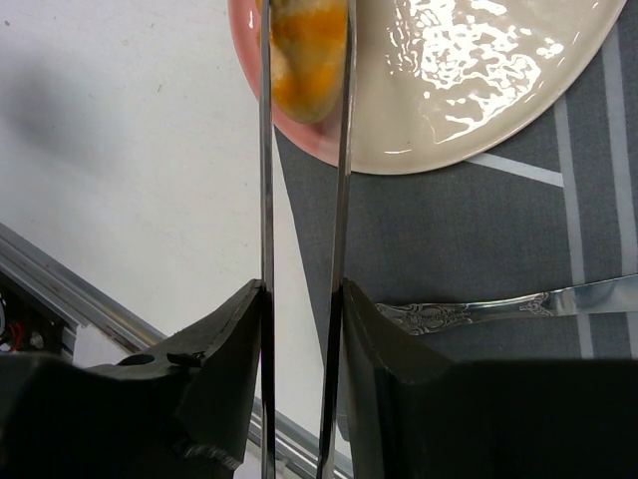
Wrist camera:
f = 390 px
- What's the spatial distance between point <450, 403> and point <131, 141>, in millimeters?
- My estimate is 347 millimeters.
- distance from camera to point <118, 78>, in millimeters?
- The camera is 316 millimeters from point <118, 78>.
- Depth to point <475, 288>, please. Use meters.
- Its depth is about 0.224 meters.
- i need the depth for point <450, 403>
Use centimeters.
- Somewhere near 4.0 centimeters.
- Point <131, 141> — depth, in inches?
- Its depth is about 12.8 inches.
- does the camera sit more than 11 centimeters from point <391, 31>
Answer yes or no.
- Yes
